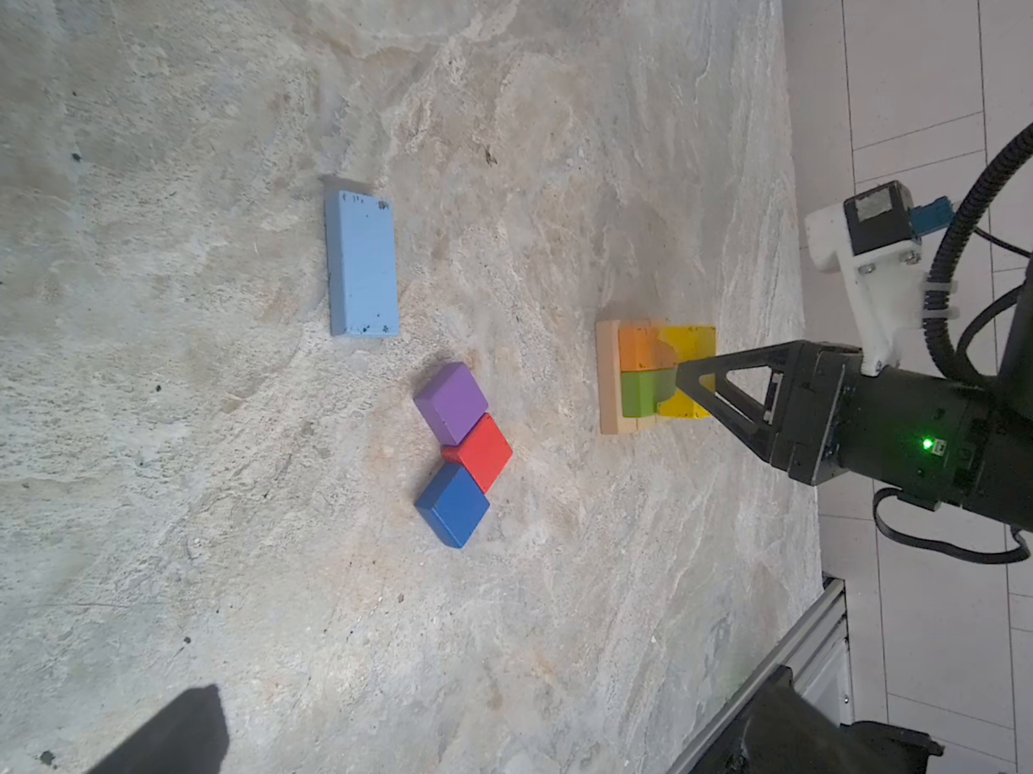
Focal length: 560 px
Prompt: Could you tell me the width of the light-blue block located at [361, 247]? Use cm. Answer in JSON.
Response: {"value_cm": 3}

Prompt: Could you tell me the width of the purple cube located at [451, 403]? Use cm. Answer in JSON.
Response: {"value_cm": 3}

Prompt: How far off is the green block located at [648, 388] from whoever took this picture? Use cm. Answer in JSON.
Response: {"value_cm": 39}

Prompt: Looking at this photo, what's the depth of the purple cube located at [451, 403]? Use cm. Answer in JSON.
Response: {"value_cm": 29}

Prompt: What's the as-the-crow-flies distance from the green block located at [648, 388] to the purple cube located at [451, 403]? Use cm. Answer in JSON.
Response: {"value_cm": 16}

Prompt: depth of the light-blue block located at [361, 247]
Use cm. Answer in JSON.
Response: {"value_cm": 26}

